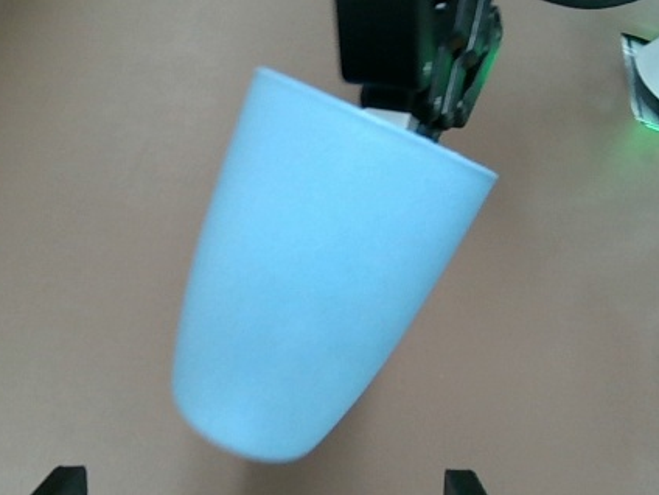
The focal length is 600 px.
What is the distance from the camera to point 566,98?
863 mm

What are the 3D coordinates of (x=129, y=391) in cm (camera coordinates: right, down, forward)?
(-16.8, 12.1, 49.9)

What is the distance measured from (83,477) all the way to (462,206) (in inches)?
6.02

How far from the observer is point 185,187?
1.993 ft

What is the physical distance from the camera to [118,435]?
480mm

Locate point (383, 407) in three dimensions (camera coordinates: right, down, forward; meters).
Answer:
(0.049, 0.148, 0.561)

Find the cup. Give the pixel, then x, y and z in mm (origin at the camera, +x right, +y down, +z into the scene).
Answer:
[325, 294], at (-2, 18, 223)

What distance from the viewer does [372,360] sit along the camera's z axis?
245 mm

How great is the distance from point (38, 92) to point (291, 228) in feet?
1.668

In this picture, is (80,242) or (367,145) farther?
(80,242)

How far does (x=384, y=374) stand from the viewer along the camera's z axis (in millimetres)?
578

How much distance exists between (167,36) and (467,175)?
578mm

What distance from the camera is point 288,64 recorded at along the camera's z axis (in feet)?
2.401

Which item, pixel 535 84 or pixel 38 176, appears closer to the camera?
pixel 38 176

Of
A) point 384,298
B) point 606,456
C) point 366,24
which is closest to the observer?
point 384,298

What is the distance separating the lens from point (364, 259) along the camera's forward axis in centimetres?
21.8

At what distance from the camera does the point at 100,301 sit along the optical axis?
1.729ft

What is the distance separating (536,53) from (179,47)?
0.521 metres
